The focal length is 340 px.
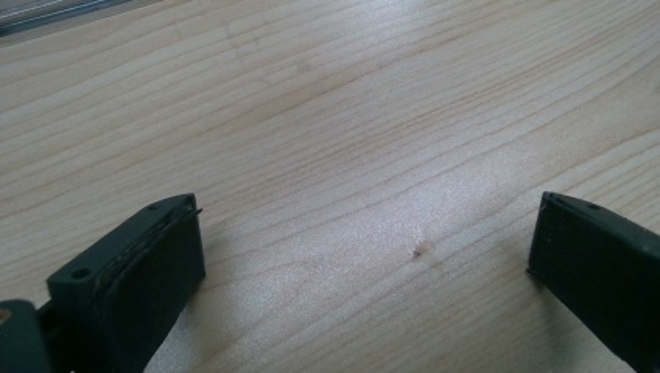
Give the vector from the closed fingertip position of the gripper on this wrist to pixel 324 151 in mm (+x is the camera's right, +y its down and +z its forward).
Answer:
(-12, -19, 2)

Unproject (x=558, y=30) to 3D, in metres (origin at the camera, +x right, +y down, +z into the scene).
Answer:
(0.095, -0.065, 0.139)

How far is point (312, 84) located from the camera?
128 millimetres

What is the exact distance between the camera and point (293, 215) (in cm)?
10.6

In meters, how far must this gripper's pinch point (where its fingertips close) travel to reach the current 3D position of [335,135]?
0.027

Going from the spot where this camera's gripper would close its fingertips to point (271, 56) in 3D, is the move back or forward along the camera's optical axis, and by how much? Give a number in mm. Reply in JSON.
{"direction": "forward", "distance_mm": 21}

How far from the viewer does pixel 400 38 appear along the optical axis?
139mm

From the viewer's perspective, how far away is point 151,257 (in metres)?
0.066

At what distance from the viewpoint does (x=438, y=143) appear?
0.381 ft

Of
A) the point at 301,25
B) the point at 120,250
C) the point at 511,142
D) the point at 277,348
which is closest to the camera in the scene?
the point at 120,250

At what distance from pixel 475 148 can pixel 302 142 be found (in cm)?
5.9

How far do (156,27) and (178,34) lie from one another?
0.011m

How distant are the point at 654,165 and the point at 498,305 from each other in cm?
7.5

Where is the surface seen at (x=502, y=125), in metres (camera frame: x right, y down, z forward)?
(0.061, -0.022, 0.119)

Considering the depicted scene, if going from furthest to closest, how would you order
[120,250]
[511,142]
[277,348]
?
1. [511,142]
2. [277,348]
3. [120,250]

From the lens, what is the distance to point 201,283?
0.097 meters

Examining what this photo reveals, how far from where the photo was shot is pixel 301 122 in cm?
12.1

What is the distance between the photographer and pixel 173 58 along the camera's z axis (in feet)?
0.443

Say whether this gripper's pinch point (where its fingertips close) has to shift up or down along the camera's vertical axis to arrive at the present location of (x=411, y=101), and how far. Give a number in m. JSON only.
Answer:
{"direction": "up", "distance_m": 0.039}

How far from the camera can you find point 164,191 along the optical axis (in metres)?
0.110

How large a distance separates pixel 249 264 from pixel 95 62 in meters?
0.107

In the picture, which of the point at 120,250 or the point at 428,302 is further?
the point at 428,302

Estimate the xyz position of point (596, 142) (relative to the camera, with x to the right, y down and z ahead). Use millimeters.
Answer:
(92, -15, 115)

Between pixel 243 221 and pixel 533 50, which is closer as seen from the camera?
pixel 243 221

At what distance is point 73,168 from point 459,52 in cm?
14.8

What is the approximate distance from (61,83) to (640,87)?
0.220 meters

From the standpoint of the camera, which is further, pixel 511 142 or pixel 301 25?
pixel 301 25
